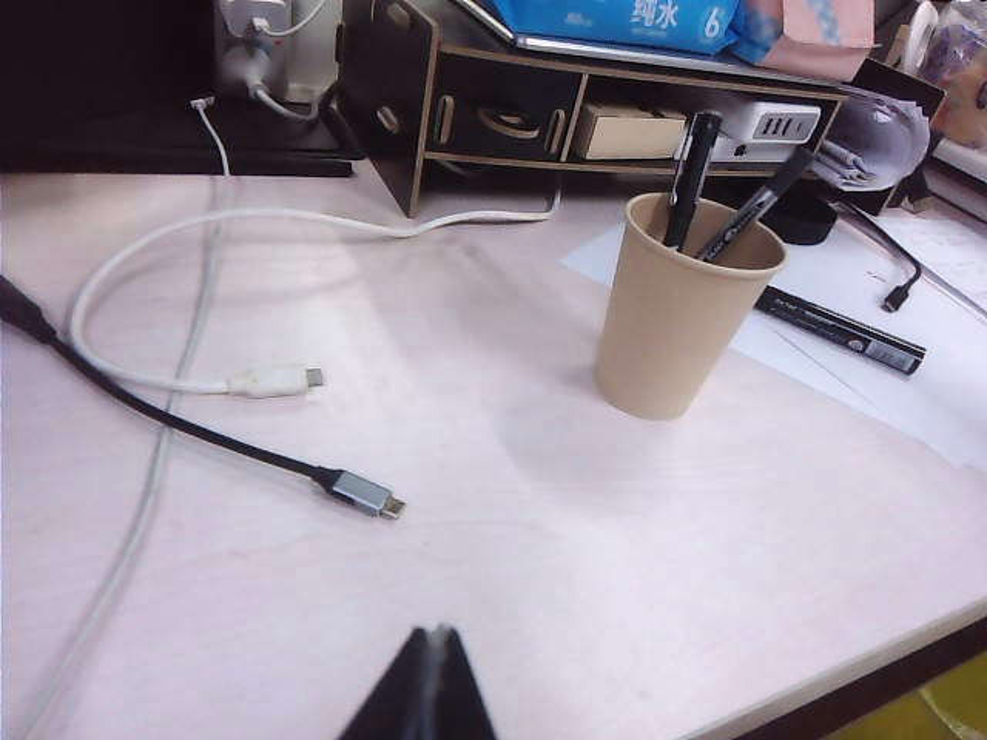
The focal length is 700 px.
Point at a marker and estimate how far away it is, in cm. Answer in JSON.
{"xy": [841, 327], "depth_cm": 45.1}
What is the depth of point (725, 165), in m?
0.57
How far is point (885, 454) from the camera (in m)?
0.37
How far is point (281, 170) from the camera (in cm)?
48.3
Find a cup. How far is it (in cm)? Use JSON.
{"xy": [674, 318], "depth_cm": 31.0}
